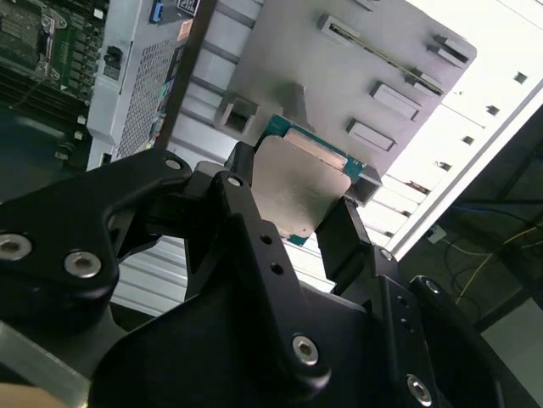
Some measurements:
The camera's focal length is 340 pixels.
What distance separates the cpu @ [297, 182] from the camera? A rough figure will do. 14 cm
camera to the surface at [93, 220] distance pls
A rough figure will do. 7 cm
Guess how far the surface at [399, 65] is from the lens. A rough figure will do. 35 cm
The surface at [155, 313] is how far from the camera? A rough figure will do. 59 cm
From where this photo was taken, how far away is the surface at [107, 81]? A rough figure will do. 21 cm
